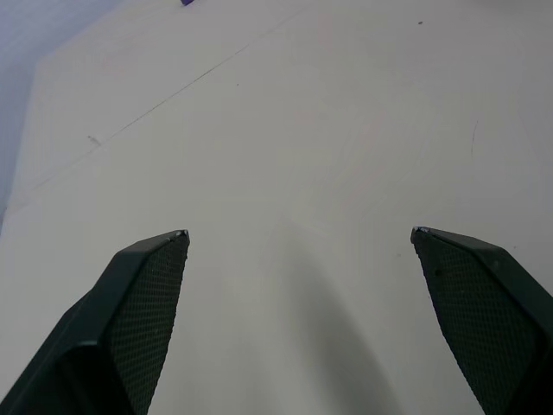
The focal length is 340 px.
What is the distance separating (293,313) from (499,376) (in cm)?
10.4

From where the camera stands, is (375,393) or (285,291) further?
(285,291)

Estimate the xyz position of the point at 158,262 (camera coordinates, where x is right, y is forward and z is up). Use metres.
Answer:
(-0.026, 0.078, -0.013)

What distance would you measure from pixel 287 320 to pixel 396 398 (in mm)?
57

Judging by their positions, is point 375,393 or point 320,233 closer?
point 375,393

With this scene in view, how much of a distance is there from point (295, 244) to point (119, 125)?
0.270 meters

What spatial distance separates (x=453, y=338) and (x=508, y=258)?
24 millimetres

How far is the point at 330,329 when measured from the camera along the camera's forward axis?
0.489ft

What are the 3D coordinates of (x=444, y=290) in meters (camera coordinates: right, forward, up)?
(0.043, 0.084, -0.021)

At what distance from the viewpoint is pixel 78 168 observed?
345mm

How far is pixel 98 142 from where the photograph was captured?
358mm

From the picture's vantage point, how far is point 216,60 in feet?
1.130

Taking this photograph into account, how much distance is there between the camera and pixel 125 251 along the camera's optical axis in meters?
0.076

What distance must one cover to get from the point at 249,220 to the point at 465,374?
0.143m

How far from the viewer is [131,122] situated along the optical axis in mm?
349

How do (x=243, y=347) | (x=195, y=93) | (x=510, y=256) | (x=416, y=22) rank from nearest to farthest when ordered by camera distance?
(x=510, y=256), (x=243, y=347), (x=416, y=22), (x=195, y=93)

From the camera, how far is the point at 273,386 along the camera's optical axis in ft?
0.473

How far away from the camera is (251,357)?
6.06 inches

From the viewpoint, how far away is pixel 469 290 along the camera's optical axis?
0.073m

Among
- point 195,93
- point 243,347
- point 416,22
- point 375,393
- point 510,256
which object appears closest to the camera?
point 510,256

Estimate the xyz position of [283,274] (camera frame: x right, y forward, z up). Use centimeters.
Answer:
(0.6, 17.4, -3.5)

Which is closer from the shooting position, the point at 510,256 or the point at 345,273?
the point at 510,256

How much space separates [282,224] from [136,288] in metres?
0.131
